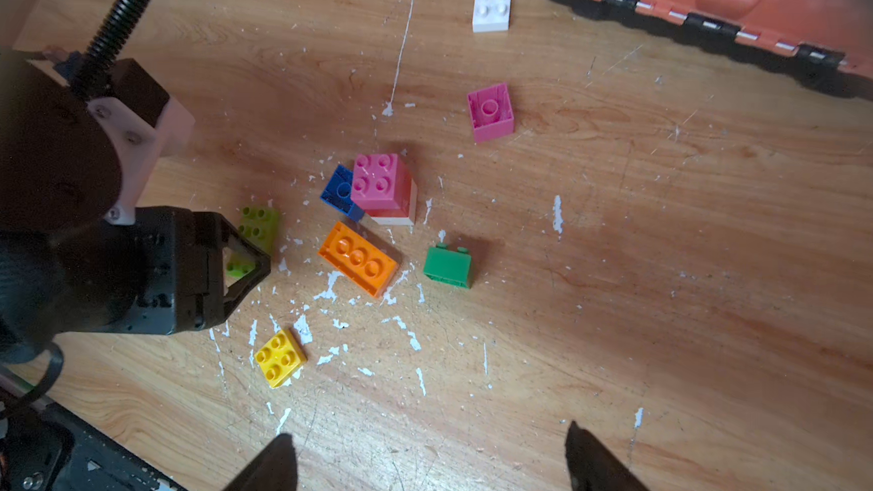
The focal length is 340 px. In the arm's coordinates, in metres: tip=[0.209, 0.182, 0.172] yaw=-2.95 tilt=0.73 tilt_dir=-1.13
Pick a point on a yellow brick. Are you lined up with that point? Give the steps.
Yellow brick: pixel (279, 356)
Where the gripper would land if it went straight down: (480, 385)
Offset right in the picture: about -0.162 m
Offset up in the picture: about 0.017 m
Picture right, in the arm's axes = (cos(yaw), sin(yaw)) = (cos(-2.95), sin(-2.95)) = (-0.982, -0.190)
Picture up, in the arm's axes = (-sin(yaw), cos(yaw)) = (0.190, -0.982)
Move = offset right * picture right + offset up * picture up = -0.162 * (-0.982, -0.190) + 0.017 * (0.190, -0.982) = (0.162, 0.014) m
Goal = tip + move = (0.209, 0.182) + (0.162, 0.014) = (0.371, 0.196) m
Distance to move = sqrt(0.162^2 + 0.014^2) = 0.163 m
Lined up (within 0.02 m)? 0.163 >= 0.02, so no
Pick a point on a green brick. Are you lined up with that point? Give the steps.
Green brick: pixel (448, 270)
Where the gripper would land if it went straight down: (480, 385)
Offset right in the picture: about -0.018 m
Offset up in the picture: about 0.075 m
Picture right, in the arm's axes = (cos(yaw), sin(yaw)) = (cos(-2.95), sin(-2.95)) = (-0.982, -0.190)
Picture up, in the arm's axes = (-sin(yaw), cos(yaw)) = (0.190, -0.982)
Move = offset right * picture right + offset up * picture up = -0.018 * (-0.982, -0.190) + 0.075 * (0.190, -0.982) = (0.032, -0.070) m
Goal = tip + move = (0.209, 0.182) + (0.032, -0.070) = (0.241, 0.112) m
Distance to move = sqrt(0.032^2 + (-0.070)^2) = 0.077 m
Lined up (within 0.02 m)? 0.077 >= 0.02, so no
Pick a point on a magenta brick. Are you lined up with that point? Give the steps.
Magenta brick: pixel (491, 112)
Where the gripper would land if it went straight down: (480, 385)
Offset right in the picture: about 0.015 m
Offset up in the picture: about 0.199 m
Picture right, in the arm's axes = (cos(yaw), sin(yaw)) = (cos(-2.95), sin(-2.95)) = (-0.982, -0.190)
Picture up, in the arm's axes = (-sin(yaw), cos(yaw)) = (0.190, -0.982)
Move = offset right * picture right + offset up * picture up = 0.015 * (-0.982, -0.190) + 0.199 * (0.190, -0.982) = (0.023, -0.198) m
Goal = tip + move = (0.209, 0.182) + (0.023, -0.198) = (0.232, -0.016) m
Distance to move = sqrt(0.023^2 + (-0.198)^2) = 0.199 m
Lined up (within 0.02 m)? 0.199 >= 0.02, so no
